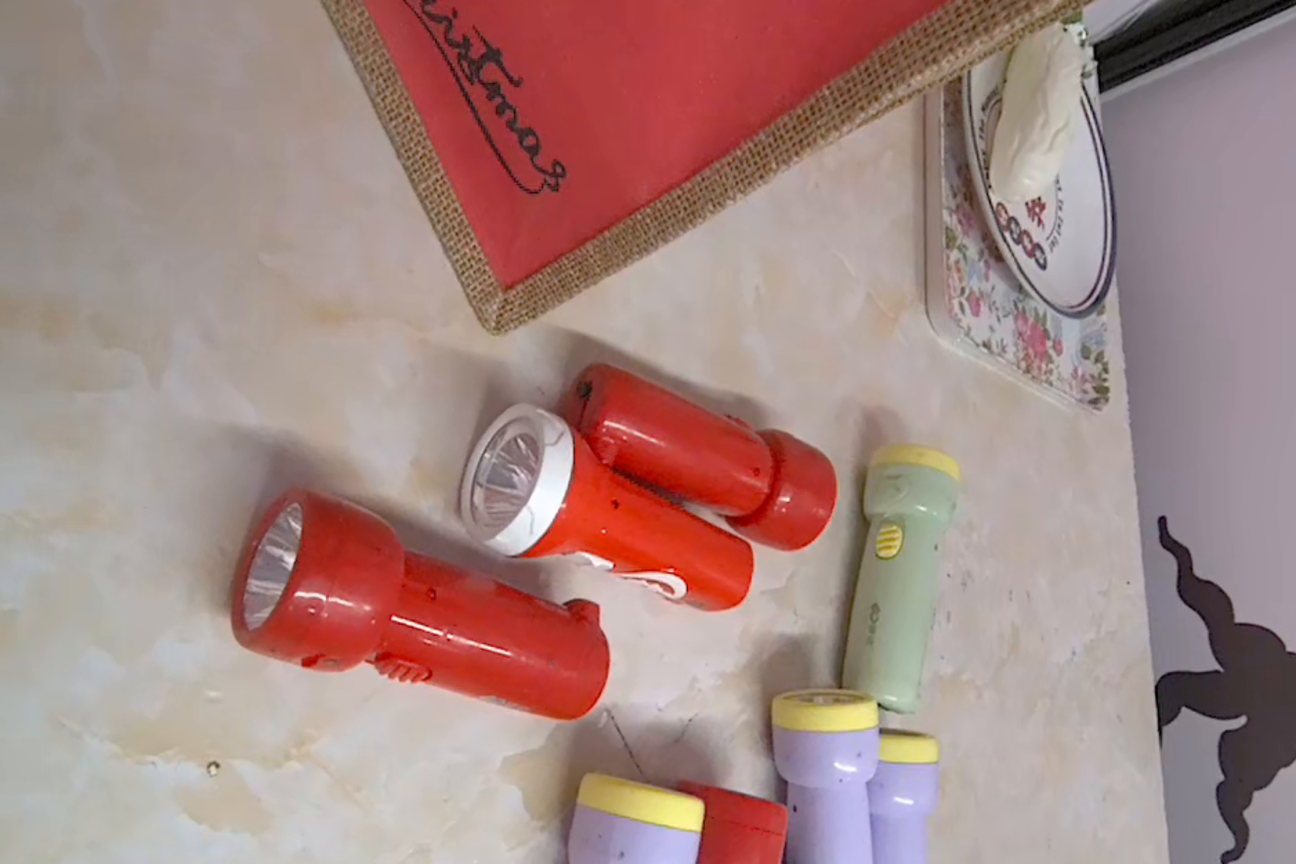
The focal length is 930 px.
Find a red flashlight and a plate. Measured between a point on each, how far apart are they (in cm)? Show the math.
Red flashlight: pixel (337, 602), depth ≈ 25.0 cm
Plate: pixel (1056, 232), depth ≈ 65.4 cm
Difference in the image plane ≈ 43.2 cm
Depth difference = 65.4 - 25.0 = 40.4 cm
Distance = √(difference in the image plane² + depth difference²) = √(43.2² + 40.4²) = 59.1 cm
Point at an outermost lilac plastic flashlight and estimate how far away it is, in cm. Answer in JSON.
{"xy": [909, 758], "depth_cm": 41.8}
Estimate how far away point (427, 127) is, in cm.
32.6
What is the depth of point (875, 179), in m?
0.529
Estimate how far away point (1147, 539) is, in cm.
79.7
